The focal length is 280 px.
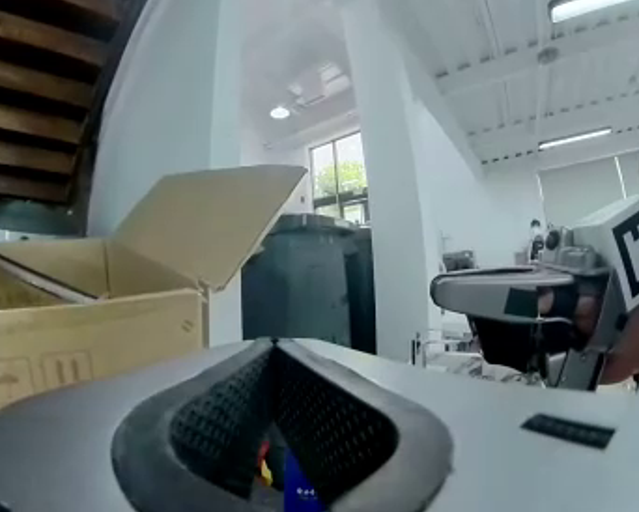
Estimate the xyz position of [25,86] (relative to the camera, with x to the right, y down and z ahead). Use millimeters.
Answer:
(-1580, -853, 834)

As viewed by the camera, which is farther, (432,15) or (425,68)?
(425,68)

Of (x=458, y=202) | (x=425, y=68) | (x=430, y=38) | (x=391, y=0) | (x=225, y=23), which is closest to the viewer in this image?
(x=225, y=23)

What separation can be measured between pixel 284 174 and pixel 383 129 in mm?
980

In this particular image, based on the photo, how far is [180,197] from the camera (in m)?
0.603

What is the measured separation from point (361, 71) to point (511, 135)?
4098 millimetres

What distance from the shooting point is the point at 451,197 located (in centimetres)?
566.4

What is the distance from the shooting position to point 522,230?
16.377ft

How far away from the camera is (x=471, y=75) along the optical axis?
2380 mm

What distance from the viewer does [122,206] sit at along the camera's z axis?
110.8cm

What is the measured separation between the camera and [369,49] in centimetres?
126.7

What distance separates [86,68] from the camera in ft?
3.315

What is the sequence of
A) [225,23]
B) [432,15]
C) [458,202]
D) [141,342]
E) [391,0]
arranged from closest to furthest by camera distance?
[141,342] < [225,23] < [391,0] < [432,15] < [458,202]

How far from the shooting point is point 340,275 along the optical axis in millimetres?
1211

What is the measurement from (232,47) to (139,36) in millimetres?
1285

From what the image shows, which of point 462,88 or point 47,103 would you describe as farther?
point 462,88

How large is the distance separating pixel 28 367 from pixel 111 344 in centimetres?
8.8

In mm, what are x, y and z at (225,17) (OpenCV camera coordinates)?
(-273, -736, 644)

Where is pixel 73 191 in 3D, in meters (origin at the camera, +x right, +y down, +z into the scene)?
(-1.806, -0.410, 1.567)

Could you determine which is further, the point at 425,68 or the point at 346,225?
the point at 425,68

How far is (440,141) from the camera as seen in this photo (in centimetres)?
530.5

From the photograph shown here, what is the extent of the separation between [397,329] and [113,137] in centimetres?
193.0

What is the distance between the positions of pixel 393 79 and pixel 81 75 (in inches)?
69.65
